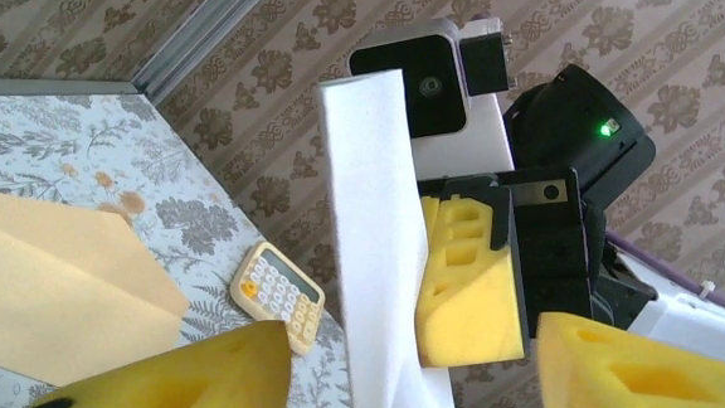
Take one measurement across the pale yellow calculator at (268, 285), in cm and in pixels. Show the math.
Actual size ≈ 12.9 cm
Endpoints: (241, 263), (318, 327)
Size in the image = √((318 - 241)² + (327 - 263)²) = 100 px
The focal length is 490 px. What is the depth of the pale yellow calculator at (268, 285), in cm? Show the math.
Distance from the camera = focal length · actual size / size in the image = 490 · 12.9 / 100 = 63.2 cm
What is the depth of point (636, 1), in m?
0.668
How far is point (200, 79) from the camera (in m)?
0.777
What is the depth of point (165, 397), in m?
0.073
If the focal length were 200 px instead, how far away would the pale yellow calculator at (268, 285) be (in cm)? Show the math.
Distance from the camera = focal length · actual size / size in the image = 200 · 12.9 / 100 = 25.8 cm
